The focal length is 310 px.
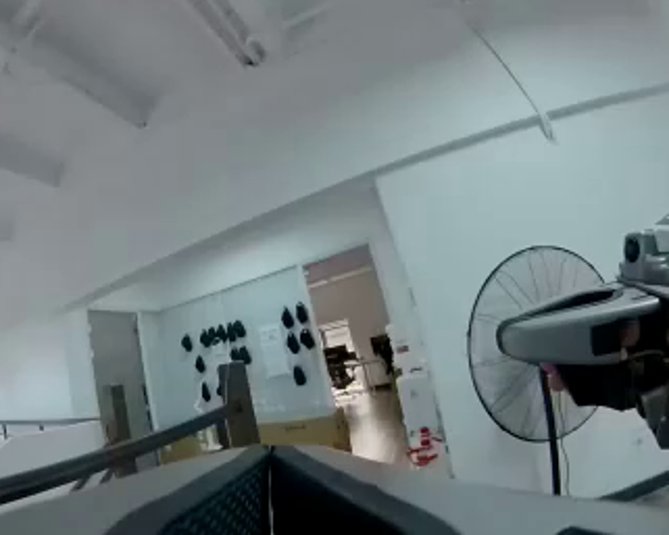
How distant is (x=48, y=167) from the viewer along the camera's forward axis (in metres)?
2.459

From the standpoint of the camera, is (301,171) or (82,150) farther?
(82,150)

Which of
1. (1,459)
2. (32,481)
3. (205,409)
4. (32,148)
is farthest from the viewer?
(205,409)

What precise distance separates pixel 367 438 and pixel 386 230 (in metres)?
2.482

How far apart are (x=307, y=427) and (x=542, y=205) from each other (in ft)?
9.185

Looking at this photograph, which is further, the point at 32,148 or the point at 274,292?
the point at 274,292

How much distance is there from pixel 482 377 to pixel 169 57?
287.2 centimetres

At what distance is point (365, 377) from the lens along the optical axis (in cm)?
651.8

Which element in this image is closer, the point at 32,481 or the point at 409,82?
the point at 32,481

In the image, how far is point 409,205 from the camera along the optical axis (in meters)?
1.720

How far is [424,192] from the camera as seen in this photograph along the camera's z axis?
67.31 inches

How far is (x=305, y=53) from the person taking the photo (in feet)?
6.582

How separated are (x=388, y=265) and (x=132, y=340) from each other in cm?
352.9

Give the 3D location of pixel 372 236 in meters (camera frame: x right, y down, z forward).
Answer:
(0.433, -0.360, 3.675)

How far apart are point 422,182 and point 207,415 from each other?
1.727m

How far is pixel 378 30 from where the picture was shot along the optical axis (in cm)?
189.8

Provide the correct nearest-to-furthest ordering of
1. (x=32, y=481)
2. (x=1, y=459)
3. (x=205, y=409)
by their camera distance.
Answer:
(x=32, y=481) → (x=1, y=459) → (x=205, y=409)

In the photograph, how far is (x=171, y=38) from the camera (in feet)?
6.131

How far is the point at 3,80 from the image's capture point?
1.400 m

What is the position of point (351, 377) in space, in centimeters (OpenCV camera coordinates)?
(40.0, 231.0, 644.2)

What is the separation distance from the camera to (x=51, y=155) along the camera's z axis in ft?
7.670

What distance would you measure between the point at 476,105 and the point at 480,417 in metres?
1.644

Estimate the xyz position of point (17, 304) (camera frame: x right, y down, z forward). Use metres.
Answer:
(-3.803, 0.397, 2.601)
